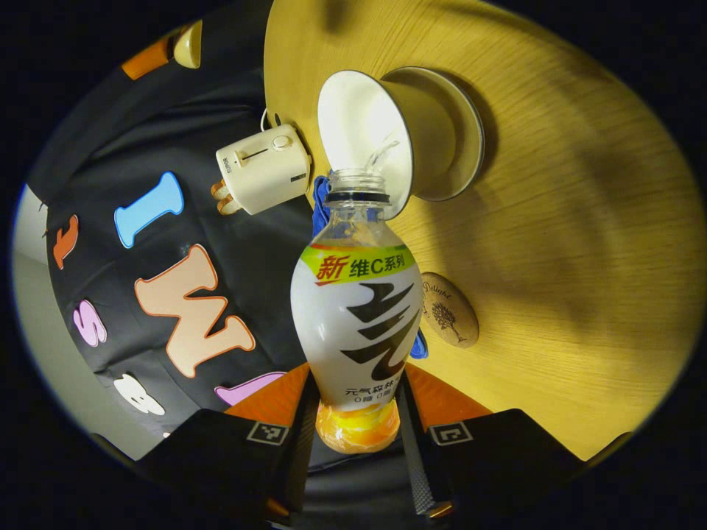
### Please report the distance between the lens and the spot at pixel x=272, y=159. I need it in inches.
Approx. 13.9 in

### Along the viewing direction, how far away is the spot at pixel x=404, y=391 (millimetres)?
Approx. 100 mm

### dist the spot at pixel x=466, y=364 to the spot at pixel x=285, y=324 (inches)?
Approx. 20.9 in

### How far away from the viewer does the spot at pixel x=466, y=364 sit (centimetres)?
Approx. 24.1 cm

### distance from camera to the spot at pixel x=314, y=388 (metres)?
Approx. 0.112 m

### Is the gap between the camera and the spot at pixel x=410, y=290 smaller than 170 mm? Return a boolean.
True

